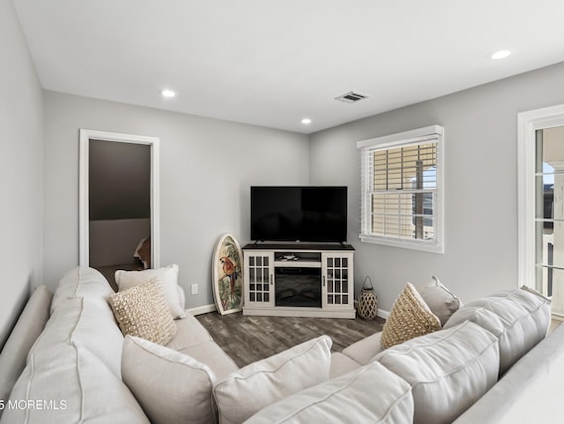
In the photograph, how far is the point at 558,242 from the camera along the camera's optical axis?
239 cm

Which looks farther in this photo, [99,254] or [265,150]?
[99,254]

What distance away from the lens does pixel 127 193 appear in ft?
16.4

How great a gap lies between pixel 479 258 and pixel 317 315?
190cm

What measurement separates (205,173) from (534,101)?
3.42 m

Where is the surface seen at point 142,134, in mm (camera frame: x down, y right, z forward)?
(-884, -1595, 3362)

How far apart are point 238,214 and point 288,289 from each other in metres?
1.22

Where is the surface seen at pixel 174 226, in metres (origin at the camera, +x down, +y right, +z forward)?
(0.18, -1.30, 3.58)

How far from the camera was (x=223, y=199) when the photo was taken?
12.9 ft

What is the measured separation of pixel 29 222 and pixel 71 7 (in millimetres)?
1431

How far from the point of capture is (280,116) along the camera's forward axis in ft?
12.5

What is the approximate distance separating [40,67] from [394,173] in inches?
143

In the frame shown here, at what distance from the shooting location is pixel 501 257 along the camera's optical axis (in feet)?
8.61

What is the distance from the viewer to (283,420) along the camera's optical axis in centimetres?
66

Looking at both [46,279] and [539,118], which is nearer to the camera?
[539,118]

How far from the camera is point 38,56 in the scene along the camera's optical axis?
2243 millimetres

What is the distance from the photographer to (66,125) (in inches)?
117

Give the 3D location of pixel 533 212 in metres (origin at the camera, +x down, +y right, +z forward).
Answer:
(0.00, 2.16, 2.48)

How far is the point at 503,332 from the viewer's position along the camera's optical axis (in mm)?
1185

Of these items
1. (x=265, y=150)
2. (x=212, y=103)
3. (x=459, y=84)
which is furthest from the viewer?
(x=265, y=150)

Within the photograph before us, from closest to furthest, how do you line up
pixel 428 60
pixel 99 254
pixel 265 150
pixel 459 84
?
1. pixel 428 60
2. pixel 459 84
3. pixel 265 150
4. pixel 99 254

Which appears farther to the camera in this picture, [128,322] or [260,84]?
[260,84]

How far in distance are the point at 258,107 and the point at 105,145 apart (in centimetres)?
233
